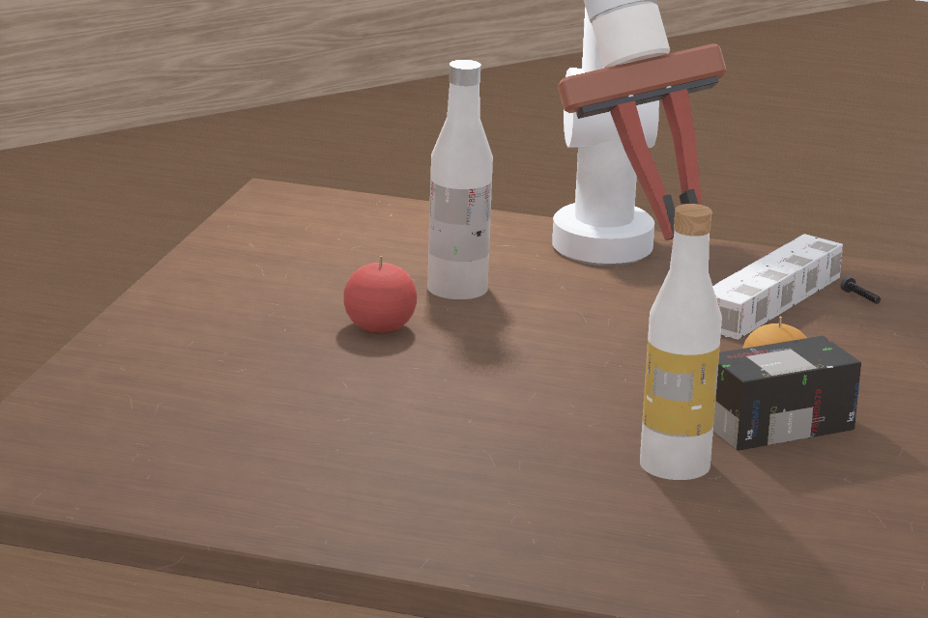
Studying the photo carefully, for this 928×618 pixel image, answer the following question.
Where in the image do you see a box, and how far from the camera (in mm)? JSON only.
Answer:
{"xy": [776, 283], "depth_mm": 2415}

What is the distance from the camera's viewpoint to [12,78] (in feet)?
17.644

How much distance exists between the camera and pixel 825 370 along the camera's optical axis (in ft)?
7.091

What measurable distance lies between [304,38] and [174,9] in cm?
35.5

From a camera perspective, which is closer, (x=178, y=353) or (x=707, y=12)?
(x=178, y=353)

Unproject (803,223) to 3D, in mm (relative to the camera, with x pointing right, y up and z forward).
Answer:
(702, 177, 5165)

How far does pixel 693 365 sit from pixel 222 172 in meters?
3.370

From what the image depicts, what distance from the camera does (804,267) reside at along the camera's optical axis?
2458 millimetres

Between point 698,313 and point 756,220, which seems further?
point 756,220

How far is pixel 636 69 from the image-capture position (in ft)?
6.895

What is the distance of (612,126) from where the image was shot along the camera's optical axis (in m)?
2.497

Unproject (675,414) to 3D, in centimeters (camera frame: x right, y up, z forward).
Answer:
(17.6, -8.8, 207.6)

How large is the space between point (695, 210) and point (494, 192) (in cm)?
324.5

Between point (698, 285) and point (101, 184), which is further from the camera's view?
point (101, 184)

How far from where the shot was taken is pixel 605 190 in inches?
99.68

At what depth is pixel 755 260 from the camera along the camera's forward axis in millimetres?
2572

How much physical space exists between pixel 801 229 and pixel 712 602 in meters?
3.287

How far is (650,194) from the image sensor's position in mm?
2100
